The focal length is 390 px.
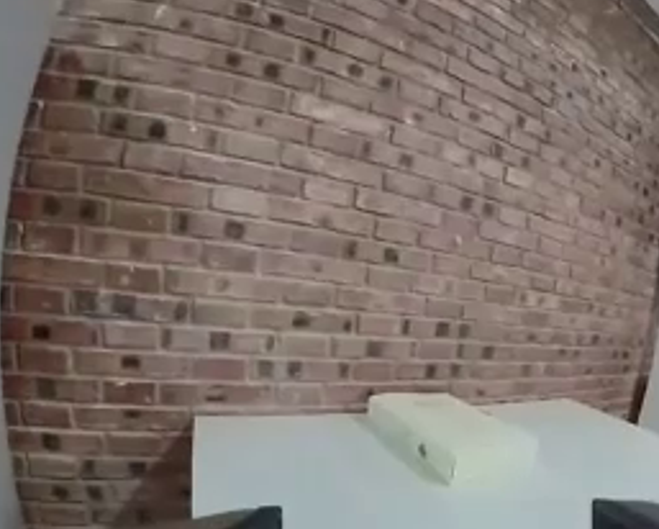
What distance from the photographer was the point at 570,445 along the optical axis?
768 mm

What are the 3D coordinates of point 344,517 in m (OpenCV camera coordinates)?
(0.004, 0.366, 0.503)

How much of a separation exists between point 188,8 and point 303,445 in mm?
939

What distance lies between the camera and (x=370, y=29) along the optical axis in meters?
0.911

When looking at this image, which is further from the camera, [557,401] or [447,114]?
[557,401]

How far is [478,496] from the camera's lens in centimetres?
55.1

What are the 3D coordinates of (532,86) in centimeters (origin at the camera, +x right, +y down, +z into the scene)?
(59.8, -58.8, 107.1)

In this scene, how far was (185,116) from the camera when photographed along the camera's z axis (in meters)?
0.811

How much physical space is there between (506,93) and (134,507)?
1453mm

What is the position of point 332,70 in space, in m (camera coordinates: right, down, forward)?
(-0.010, -0.449, 0.890)

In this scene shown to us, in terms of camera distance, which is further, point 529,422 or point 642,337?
point 642,337

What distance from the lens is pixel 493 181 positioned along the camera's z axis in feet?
3.405

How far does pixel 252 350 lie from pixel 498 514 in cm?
60.2

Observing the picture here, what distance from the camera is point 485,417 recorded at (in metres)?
0.794

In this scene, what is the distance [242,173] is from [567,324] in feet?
3.695

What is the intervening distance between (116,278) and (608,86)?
5.544 ft

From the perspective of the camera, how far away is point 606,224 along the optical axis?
3.970ft

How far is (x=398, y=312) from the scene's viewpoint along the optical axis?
964mm

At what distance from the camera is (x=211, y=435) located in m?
0.747

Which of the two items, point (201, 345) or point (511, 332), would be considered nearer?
point (201, 345)

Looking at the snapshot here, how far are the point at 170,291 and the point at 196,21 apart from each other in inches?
22.22

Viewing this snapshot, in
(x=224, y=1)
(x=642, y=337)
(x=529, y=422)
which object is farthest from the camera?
(x=642, y=337)

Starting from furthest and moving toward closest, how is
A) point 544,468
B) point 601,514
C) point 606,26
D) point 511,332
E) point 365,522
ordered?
point 606,26 > point 511,332 > point 544,468 > point 365,522 > point 601,514
